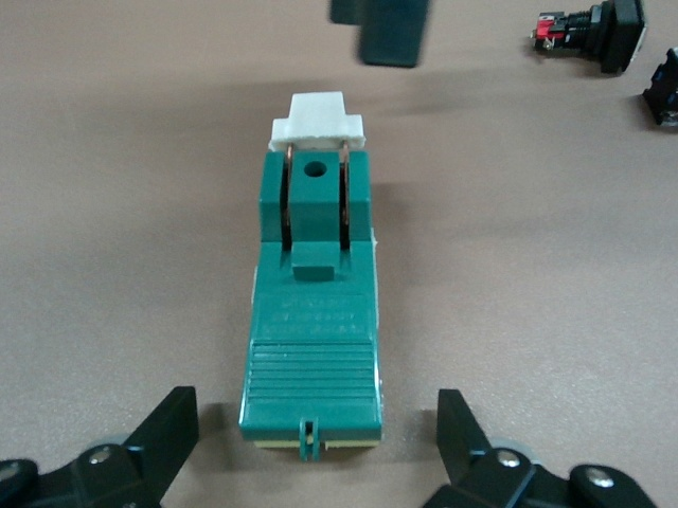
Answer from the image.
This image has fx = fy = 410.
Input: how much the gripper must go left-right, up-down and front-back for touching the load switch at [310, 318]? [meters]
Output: left by 0.000; up by 0.044; back by 0.022
